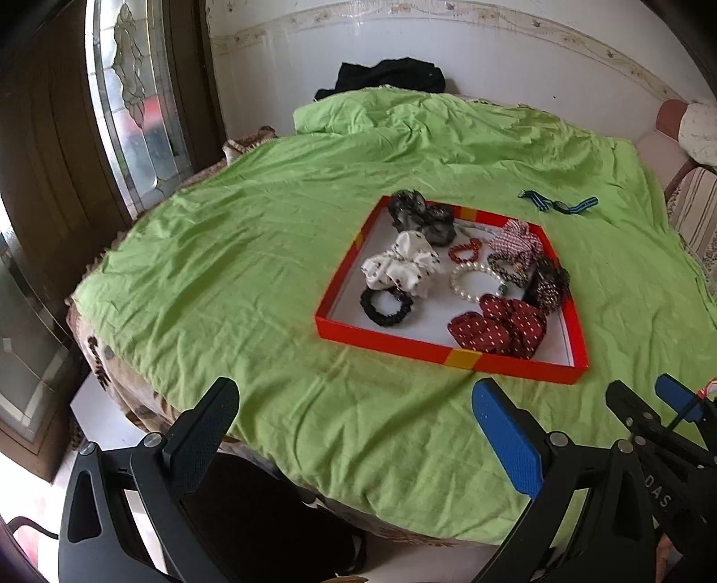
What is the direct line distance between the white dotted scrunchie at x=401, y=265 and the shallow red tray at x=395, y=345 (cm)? 7.3 cm.
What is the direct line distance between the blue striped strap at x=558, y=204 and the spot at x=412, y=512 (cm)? 63.1 cm.
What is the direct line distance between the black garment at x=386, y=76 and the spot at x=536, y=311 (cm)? 79.3 cm.
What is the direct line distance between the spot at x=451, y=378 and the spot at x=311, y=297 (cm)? 16.4 cm.
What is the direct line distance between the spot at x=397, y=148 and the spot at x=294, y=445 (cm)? 64.9 cm.
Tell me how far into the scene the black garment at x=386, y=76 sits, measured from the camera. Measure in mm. 623 mm.
